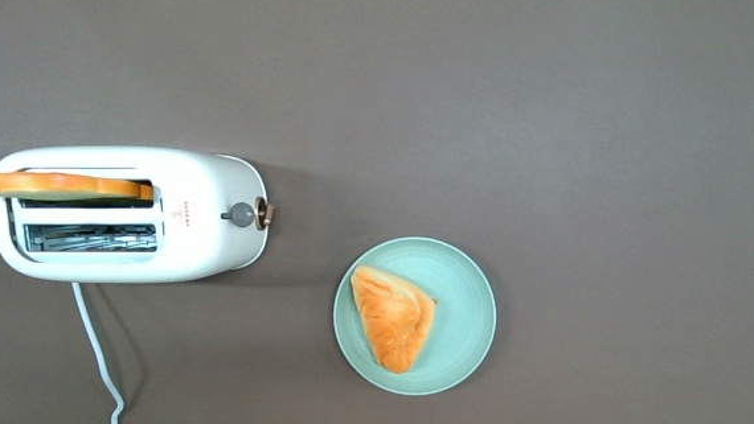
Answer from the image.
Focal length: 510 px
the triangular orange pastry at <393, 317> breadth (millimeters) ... 97
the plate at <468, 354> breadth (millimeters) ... 200
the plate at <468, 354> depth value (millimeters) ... 638
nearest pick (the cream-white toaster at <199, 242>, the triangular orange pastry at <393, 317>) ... cream-white toaster
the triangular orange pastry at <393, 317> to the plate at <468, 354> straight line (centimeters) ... 11.2
